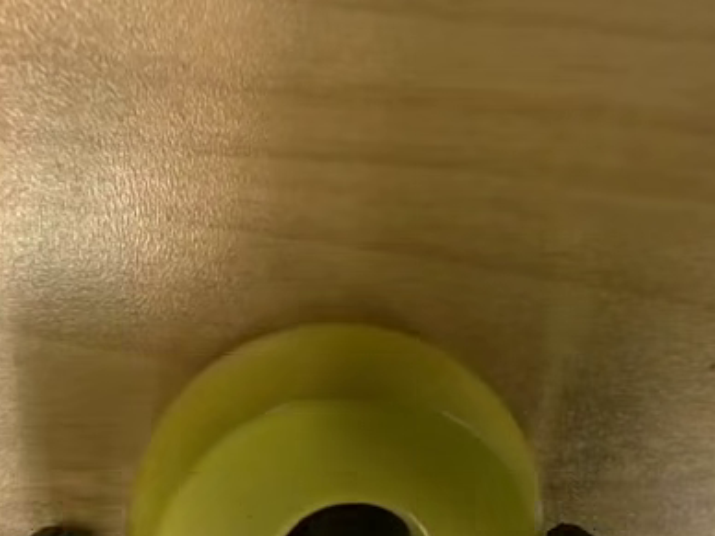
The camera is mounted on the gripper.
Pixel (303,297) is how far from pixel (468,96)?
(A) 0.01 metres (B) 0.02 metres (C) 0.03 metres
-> (C)
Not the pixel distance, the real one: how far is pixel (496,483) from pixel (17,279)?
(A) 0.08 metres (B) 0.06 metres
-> (B)
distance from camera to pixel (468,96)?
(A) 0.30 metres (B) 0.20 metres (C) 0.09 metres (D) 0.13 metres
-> (C)
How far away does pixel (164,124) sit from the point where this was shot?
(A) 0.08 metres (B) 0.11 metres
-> (A)
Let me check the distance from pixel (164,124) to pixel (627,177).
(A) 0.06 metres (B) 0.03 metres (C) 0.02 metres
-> (A)
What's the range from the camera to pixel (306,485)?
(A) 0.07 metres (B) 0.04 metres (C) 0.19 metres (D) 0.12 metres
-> (A)
